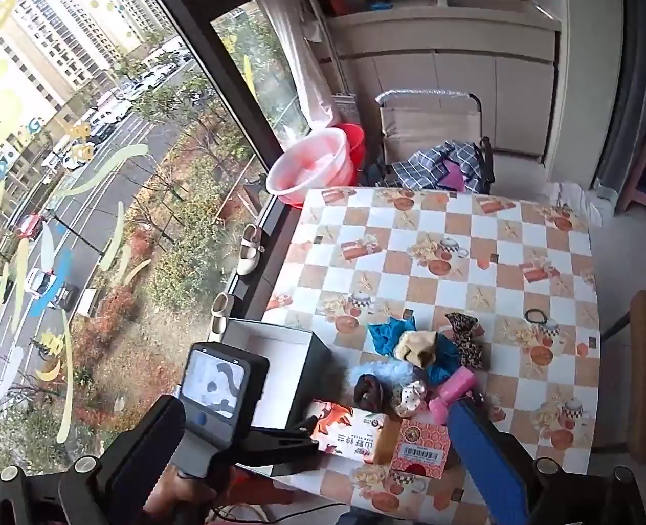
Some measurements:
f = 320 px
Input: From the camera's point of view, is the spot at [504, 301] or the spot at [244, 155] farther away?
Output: spot at [244, 155]
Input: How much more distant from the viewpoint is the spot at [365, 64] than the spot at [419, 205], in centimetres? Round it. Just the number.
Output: 56
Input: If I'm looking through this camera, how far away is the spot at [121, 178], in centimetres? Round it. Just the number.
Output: 75
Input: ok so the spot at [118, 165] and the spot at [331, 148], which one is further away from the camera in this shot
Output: spot at [331, 148]
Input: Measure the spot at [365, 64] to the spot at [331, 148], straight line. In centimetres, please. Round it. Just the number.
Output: 52
